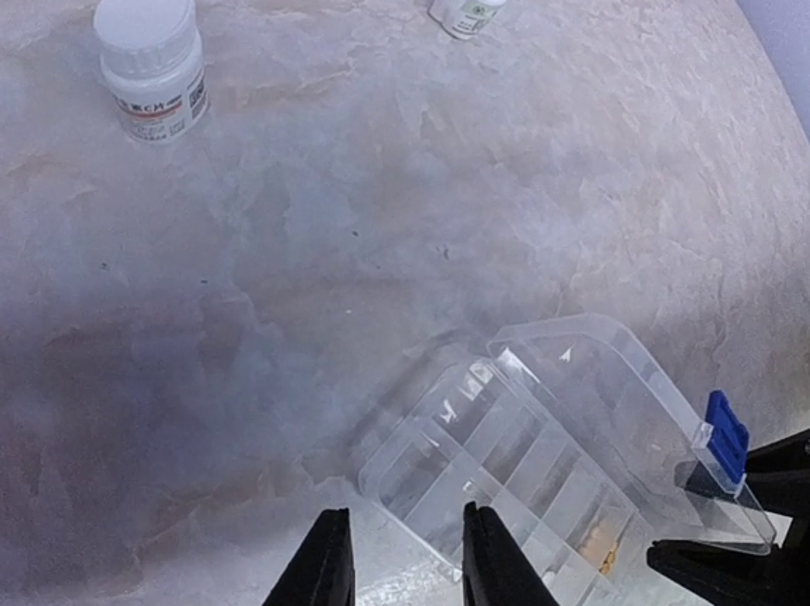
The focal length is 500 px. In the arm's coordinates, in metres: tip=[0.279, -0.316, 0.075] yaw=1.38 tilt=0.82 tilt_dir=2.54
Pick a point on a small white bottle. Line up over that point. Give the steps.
Small white bottle: at (145, 28)
Where the gripper would land: (326, 489)
Gap right in the image ~ -0.070 m
Gap up in the image ~ 0.120 m
Image right, in the arm's axes = (cos(yaw), sin(yaw)) = (cos(1.38), sin(1.38)) = (0.190, 0.982)
Image up, in the arm's axes = (-sin(yaw), cos(yaw)) = (-0.982, 0.190)
Move = gap right * image right + gap up * image up = -0.070 * (0.190, 0.982) + 0.120 * (-0.982, 0.190) = (-0.131, -0.046) m
New position = tip + move = (0.279, -0.316) + (-0.131, -0.046) = (0.148, -0.362) m
Length of the move = sqrt((-0.131)**2 + (-0.046)**2) = 0.139 m
Lined up before moving (within 0.02 m)? 0.139 >= 0.02, so no
